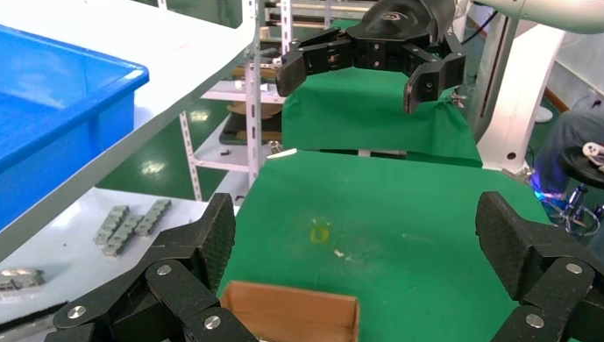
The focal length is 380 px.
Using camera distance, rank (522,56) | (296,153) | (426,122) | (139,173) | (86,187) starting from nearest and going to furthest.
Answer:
(86,187)
(296,153)
(426,122)
(522,56)
(139,173)

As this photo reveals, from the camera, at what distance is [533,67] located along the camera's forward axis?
5.214 ft

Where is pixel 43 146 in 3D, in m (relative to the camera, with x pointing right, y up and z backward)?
(-0.173, 0.017, -0.267)

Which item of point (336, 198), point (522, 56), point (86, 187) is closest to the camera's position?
point (86, 187)

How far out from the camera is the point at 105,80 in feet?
1.279

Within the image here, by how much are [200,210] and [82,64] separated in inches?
22.29

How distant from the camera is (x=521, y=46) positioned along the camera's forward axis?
1.579m

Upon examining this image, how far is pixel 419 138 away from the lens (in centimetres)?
137.5

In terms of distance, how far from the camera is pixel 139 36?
659 millimetres

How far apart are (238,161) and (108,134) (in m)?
1.375

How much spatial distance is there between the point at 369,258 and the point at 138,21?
1.890 feet

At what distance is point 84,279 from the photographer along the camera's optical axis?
0.730 metres

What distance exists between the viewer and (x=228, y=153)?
1771 mm

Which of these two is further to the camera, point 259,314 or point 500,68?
point 500,68

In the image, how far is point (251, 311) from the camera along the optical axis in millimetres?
543

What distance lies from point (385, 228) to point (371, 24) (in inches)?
17.19

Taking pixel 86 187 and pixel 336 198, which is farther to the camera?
pixel 336 198

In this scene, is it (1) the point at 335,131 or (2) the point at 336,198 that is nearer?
(2) the point at 336,198

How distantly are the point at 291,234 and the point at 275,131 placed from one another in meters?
1.069

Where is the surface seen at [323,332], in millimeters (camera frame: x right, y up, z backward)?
(29, -222, -516)

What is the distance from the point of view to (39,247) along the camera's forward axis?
796mm

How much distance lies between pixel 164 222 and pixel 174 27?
0.417m

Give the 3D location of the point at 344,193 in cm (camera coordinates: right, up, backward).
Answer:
(8.8, -4.6, -78.7)
